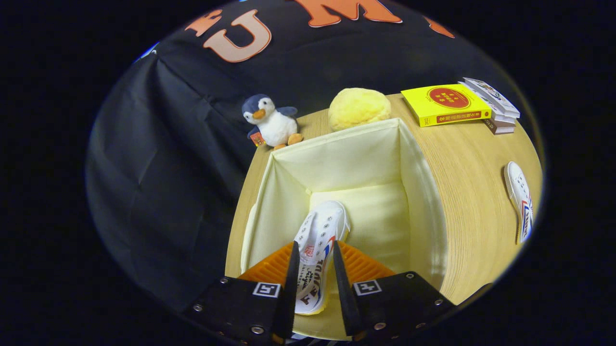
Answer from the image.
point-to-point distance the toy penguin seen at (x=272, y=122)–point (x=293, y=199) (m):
0.294
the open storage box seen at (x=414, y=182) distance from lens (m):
0.162
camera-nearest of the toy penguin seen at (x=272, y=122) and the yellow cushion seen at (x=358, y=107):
yellow cushion
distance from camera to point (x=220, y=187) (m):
0.851
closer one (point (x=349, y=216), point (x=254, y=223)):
point (x=254, y=223)
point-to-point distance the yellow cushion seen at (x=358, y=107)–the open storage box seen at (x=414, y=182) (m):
0.237
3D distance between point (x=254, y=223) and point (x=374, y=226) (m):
0.181
